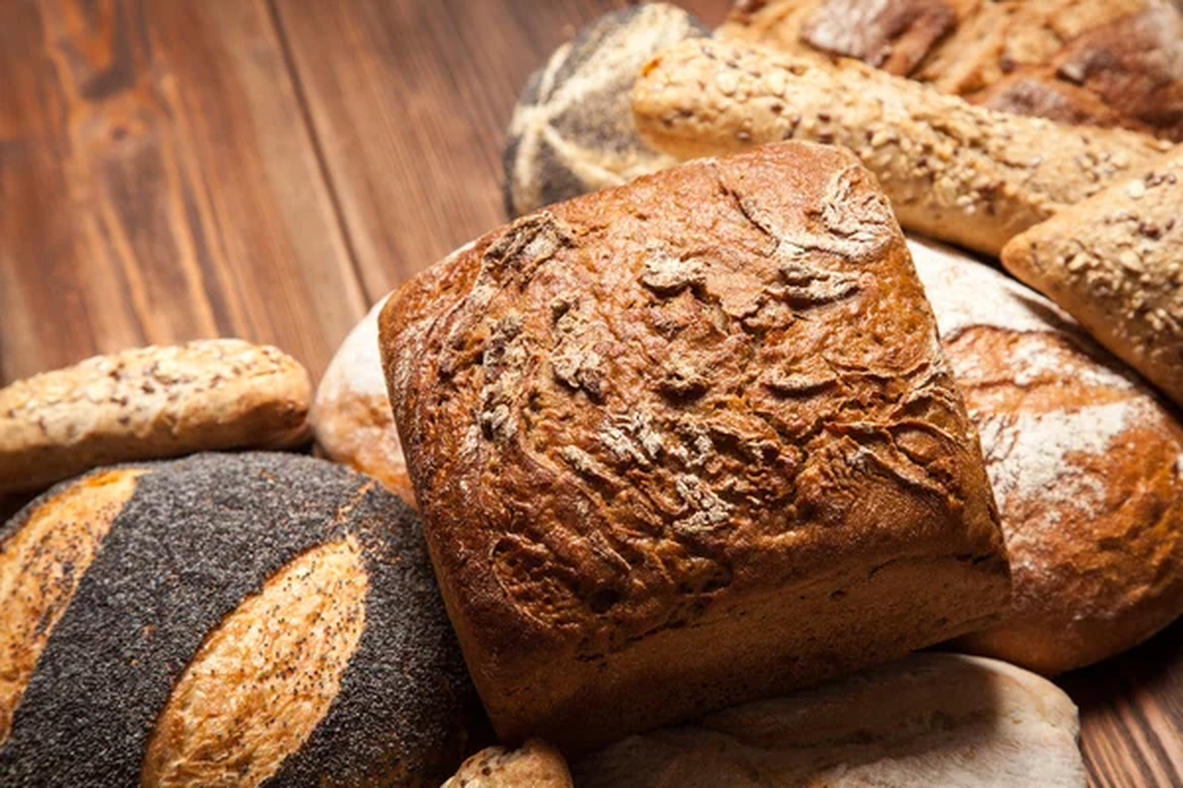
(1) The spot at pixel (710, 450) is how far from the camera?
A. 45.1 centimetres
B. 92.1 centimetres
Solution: A.
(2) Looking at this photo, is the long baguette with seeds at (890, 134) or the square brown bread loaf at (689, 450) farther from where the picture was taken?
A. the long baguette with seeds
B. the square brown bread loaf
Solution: A.
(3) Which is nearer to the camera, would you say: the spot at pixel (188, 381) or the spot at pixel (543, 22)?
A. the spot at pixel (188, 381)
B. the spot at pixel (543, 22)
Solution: A.
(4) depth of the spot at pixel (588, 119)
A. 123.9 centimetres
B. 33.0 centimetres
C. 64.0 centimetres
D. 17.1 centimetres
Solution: C.
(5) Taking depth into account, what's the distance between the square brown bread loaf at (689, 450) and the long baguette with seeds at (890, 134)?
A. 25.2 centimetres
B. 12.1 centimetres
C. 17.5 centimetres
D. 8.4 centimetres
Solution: C.
